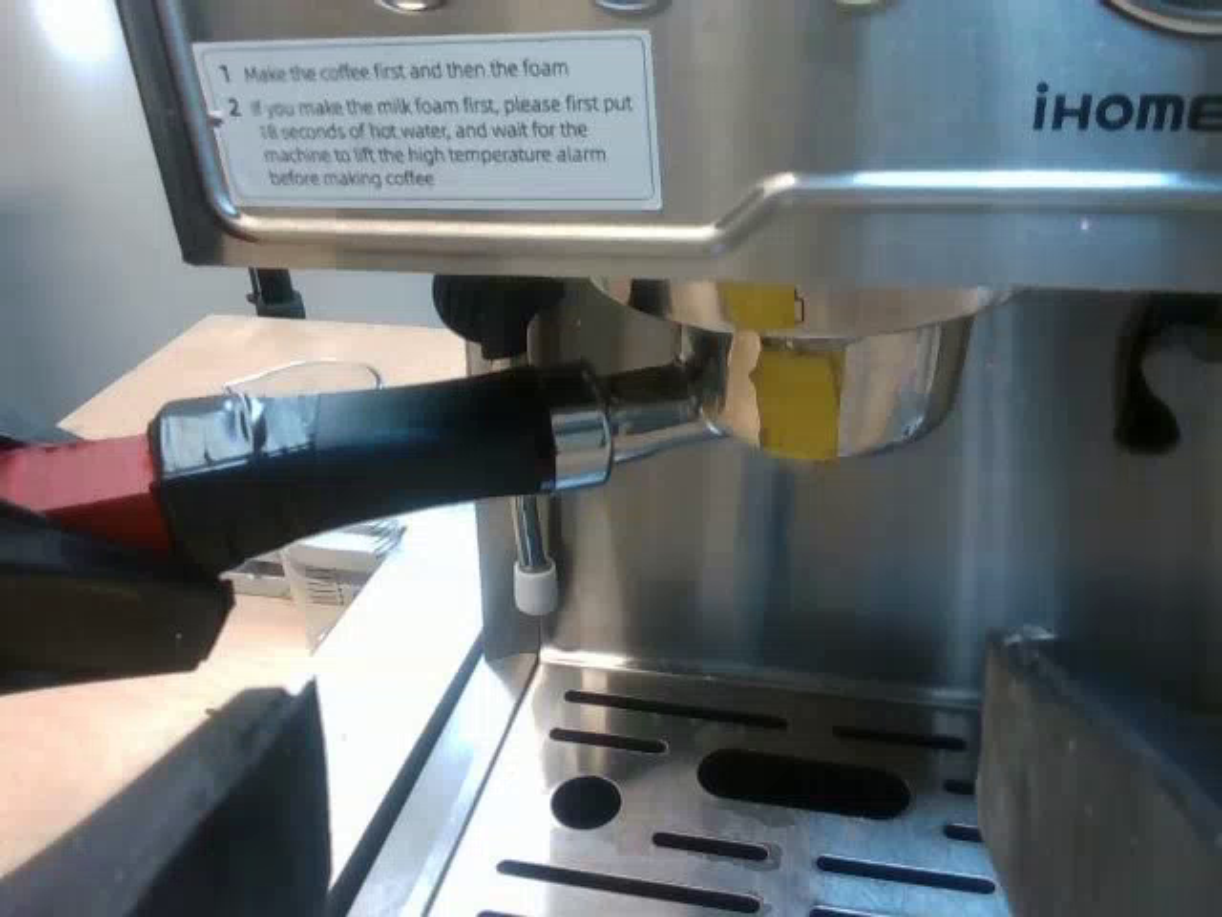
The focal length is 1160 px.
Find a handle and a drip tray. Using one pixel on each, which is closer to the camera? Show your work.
Handle: pixel (256, 472), depth ≈ 21.4 cm
Drip tray: pixel (646, 793), depth ≈ 31.5 cm
Depths: 21.4 < 31.5
Closer to the camera: handle
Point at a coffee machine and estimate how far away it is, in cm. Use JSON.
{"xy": [884, 258], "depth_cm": 16.9}
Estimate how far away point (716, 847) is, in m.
0.299
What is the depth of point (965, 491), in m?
0.307
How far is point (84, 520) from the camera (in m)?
0.206
